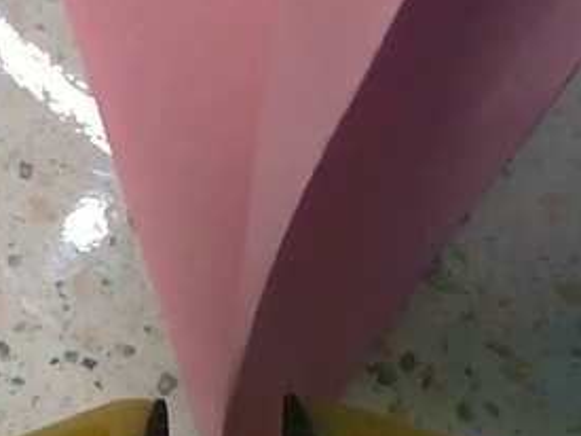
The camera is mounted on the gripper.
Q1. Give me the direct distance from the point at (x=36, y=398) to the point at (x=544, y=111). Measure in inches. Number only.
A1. 3.1

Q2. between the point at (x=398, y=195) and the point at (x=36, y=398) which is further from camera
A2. point at (x=36, y=398)

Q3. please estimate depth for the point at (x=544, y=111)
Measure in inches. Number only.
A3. 3.5

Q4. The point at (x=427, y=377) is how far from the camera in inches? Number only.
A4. 4.0

